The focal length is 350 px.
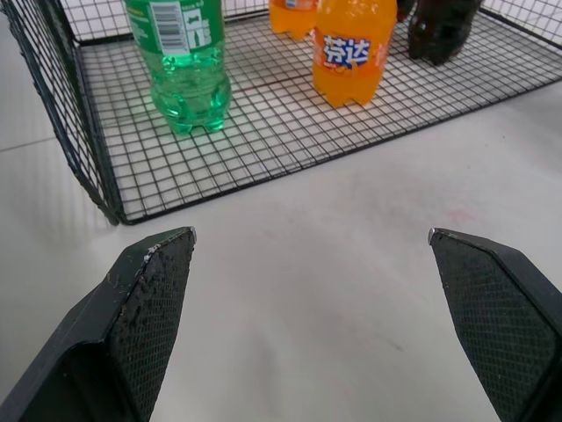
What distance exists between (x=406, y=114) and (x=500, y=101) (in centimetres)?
10.1

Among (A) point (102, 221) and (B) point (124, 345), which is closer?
(B) point (124, 345)

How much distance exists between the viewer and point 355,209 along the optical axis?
24.9cm

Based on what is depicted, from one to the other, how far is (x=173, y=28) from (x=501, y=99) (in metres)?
0.305

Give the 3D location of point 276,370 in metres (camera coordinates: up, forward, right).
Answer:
(-0.082, 0.178, -0.003)

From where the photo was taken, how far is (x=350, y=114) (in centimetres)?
31.7

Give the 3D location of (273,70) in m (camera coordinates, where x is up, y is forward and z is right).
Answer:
(0.146, 0.357, -0.008)

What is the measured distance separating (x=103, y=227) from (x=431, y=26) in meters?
0.337

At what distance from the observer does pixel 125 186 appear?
25.5cm

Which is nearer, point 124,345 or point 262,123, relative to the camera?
point 124,345

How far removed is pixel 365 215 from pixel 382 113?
0.402 ft

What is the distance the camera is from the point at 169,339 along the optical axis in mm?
82

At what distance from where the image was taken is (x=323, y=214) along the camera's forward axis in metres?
0.245

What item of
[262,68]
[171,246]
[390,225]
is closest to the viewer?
[171,246]

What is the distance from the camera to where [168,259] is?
83mm

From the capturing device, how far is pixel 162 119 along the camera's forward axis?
1.001 ft

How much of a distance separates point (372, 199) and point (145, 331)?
8.35 inches

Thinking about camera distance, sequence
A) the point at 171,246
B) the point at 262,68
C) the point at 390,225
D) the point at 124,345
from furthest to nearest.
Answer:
the point at 262,68
the point at 390,225
the point at 171,246
the point at 124,345

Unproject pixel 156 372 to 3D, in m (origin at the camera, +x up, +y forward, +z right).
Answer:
(-0.034, 0.074, -0.027)

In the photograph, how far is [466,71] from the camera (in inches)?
14.37

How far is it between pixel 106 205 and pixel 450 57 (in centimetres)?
34.6

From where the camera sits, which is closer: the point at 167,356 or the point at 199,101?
the point at 167,356

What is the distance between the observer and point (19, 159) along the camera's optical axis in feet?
0.916
